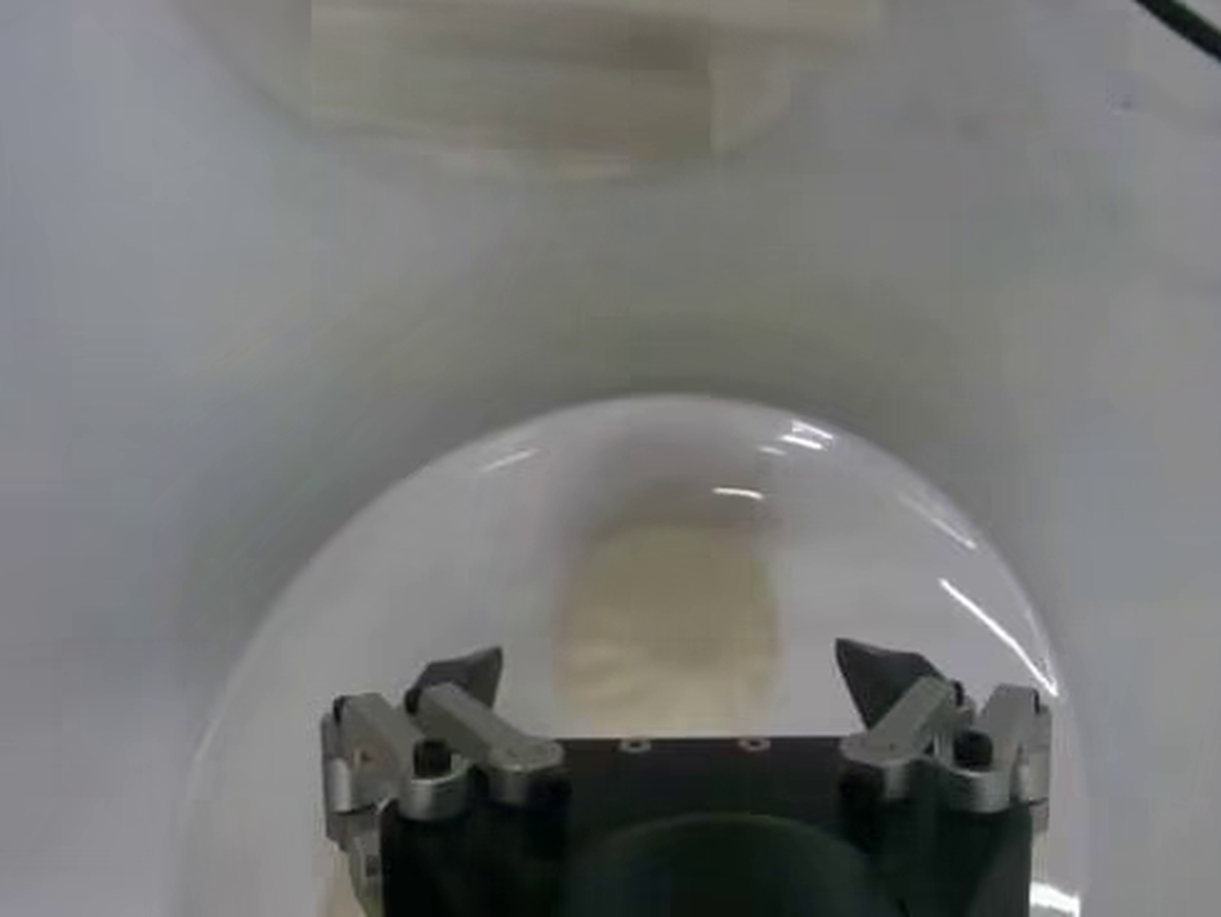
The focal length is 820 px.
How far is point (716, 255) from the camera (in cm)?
30.5
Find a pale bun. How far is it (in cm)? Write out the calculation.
Location: (669, 619)
Edges: (561, 629), (776, 629)
Apparent size = 776 - 561 = 215 px
Actual size ≈ 7.8 cm
Distance from the camera = focal length × actual size / apparent size = 820 × 7.8 / 215 = 29.7 cm
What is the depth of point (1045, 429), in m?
0.330
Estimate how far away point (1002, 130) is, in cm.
32.7
